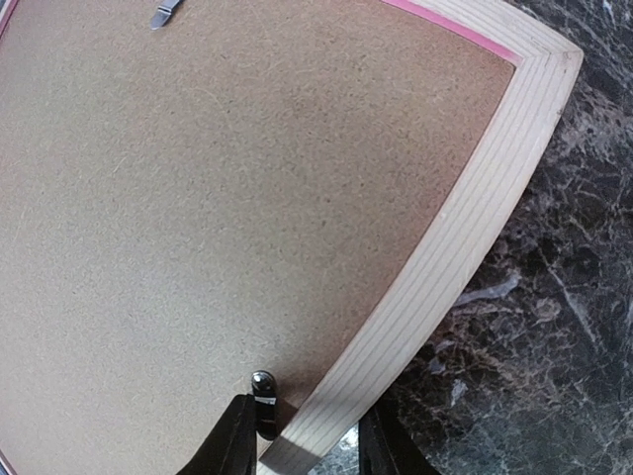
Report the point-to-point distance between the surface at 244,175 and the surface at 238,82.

Around 3.1 cm, point to point.

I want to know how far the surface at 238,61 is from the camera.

It's about 10.0 cm away.

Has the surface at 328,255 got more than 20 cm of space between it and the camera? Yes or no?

No

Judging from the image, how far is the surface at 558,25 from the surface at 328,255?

About 10.7 cm.

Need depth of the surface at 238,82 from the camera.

I'd estimate 10.0 cm.

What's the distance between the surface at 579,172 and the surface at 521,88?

They're about 3.0 cm apart.

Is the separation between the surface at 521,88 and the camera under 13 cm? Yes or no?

Yes

